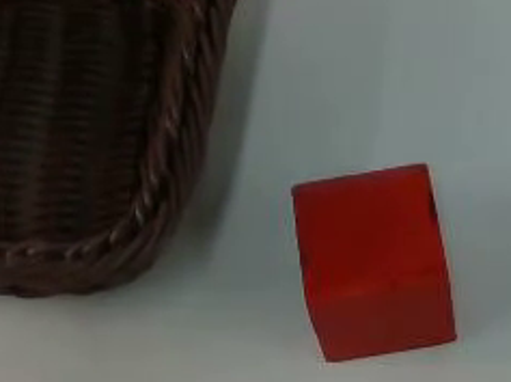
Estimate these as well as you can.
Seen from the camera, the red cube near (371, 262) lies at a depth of 45 centimeters.
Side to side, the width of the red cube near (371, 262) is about 5 centimeters.
